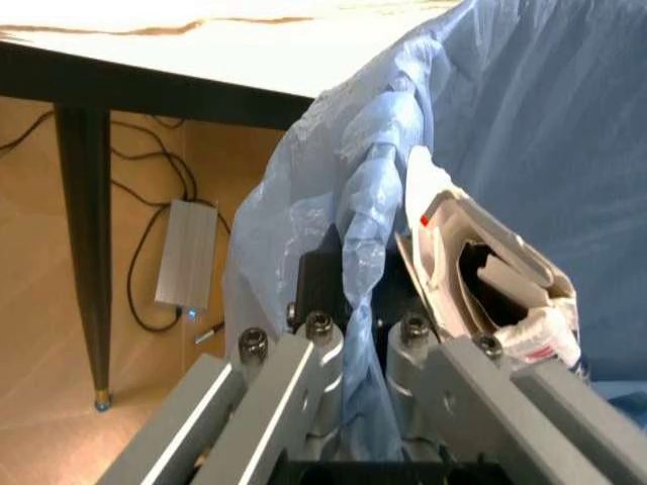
- closer to camera (the spot at pixel (x=565, y=24) vs the spot at pixel (x=325, y=44)): The spot at pixel (x=565, y=24).
- the spot at pixel (x=167, y=383)-the spot at pixel (x=74, y=203) closer to camera: The spot at pixel (x=74, y=203).
- distance from camera to the spot at pixel (x=468, y=75): 0.140 meters.
